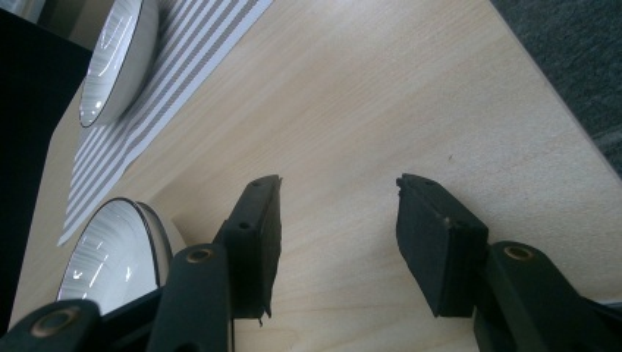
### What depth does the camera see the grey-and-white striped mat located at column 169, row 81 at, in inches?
11.9 inches

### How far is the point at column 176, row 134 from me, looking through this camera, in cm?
26.7 centimetres

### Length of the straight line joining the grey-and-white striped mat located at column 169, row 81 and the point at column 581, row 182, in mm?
314 millimetres

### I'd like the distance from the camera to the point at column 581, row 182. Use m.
0.086 metres

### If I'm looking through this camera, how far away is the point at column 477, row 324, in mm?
70 millimetres

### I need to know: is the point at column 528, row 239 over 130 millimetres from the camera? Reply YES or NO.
NO

